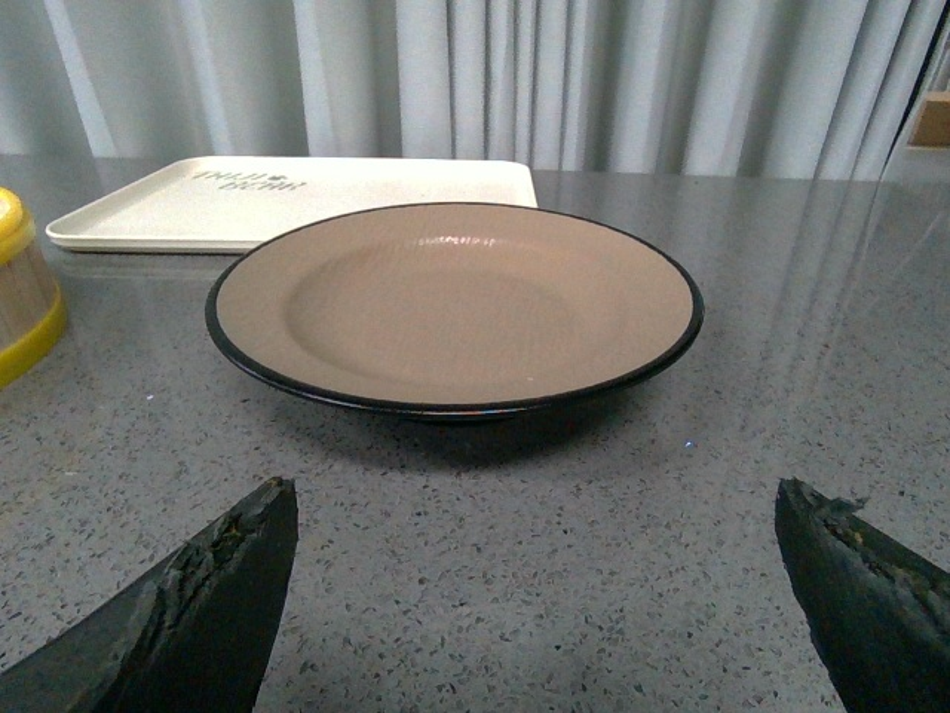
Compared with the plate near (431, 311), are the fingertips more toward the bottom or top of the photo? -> bottom
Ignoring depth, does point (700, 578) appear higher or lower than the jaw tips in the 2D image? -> lower
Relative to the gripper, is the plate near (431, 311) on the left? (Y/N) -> Y
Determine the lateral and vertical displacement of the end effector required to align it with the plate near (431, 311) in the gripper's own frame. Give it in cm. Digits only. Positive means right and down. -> (-3.3, 6.6)
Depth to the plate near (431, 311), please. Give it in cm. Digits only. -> 32.0
